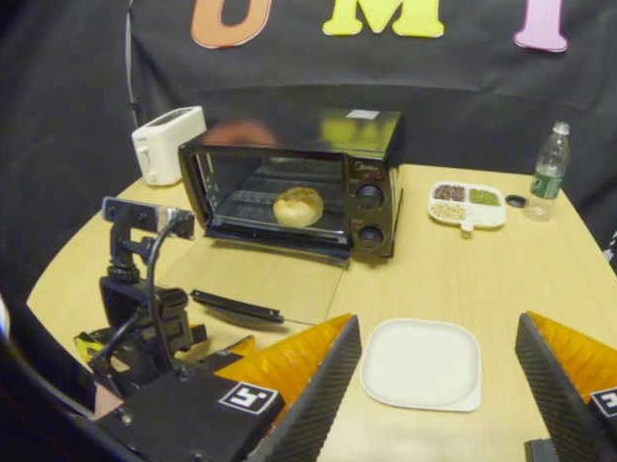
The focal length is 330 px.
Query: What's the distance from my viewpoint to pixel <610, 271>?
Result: About 35.1 centimeters from the camera.
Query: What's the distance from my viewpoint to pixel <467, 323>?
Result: About 36.9 centimeters from the camera.
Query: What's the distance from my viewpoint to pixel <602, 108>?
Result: About 56.9 centimeters from the camera.
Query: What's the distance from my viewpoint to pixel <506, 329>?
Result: About 34.3 centimeters from the camera.
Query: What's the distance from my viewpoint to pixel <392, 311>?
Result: About 41.9 centimeters from the camera.
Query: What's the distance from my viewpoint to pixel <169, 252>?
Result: About 60.2 centimeters from the camera.
